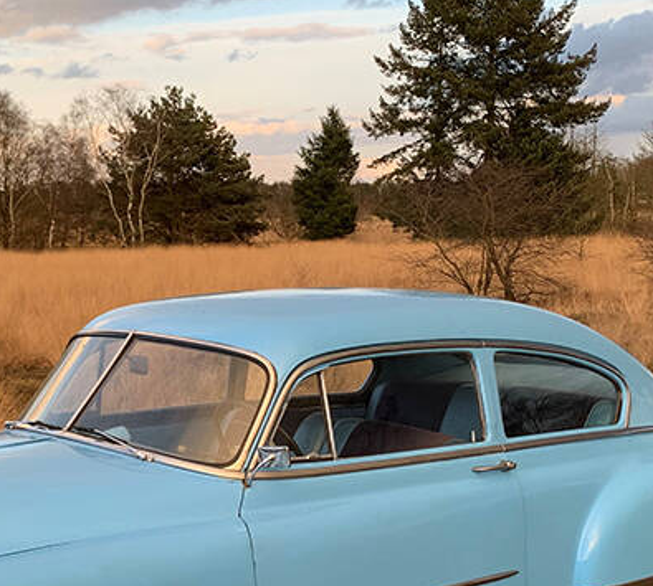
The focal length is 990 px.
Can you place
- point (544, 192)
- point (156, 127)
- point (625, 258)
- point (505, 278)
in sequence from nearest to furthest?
point (505, 278)
point (544, 192)
point (625, 258)
point (156, 127)

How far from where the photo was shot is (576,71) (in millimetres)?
36342

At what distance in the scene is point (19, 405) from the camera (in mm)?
8478

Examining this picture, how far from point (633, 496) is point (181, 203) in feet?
130

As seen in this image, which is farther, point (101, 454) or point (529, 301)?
point (529, 301)

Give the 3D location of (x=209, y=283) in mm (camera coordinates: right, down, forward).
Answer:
(-2192, -183, 18448)

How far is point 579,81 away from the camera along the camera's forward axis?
1434 inches

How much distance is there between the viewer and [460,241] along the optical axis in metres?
16.7

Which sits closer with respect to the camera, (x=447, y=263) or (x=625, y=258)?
(x=447, y=263)

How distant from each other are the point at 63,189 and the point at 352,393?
42.7 meters

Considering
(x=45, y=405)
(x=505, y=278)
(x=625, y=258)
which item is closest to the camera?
(x=45, y=405)

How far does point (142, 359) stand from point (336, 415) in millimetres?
785

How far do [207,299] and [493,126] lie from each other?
33.1 m

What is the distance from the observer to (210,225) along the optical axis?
1667 inches

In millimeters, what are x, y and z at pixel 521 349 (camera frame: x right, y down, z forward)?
(720, 213, 3798)

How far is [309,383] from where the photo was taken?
3.21m

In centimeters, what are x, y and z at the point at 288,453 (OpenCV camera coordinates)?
(-12, 48, 299)

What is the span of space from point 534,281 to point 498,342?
14.4 metres

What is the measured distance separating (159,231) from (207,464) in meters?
40.6

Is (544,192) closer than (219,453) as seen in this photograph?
No

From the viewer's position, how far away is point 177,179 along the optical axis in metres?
42.8

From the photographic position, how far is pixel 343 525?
298cm

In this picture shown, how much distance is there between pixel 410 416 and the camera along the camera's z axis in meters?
3.76
